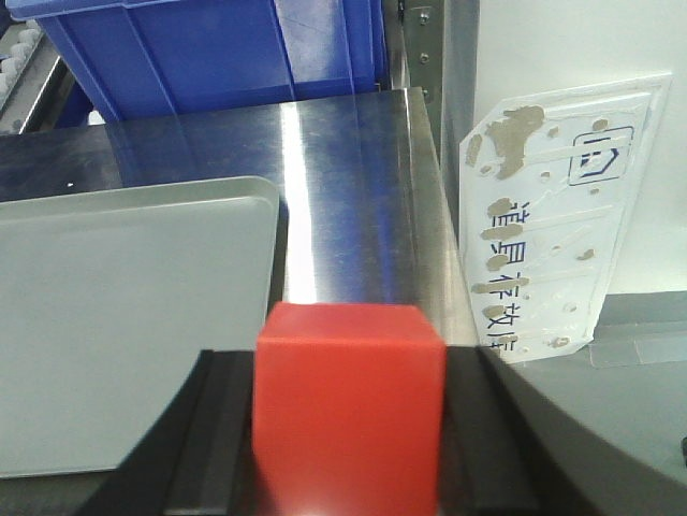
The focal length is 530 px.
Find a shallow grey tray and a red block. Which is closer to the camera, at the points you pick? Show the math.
Shallow grey tray: at (122, 282), depth ≈ 39.7 cm
Red block: at (349, 375), depth ≈ 9.4 cm
Depths: 9.4 < 39.7
Closer to the camera: red block
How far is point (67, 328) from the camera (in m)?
0.373
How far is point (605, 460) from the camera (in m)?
0.075
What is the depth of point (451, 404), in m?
0.097
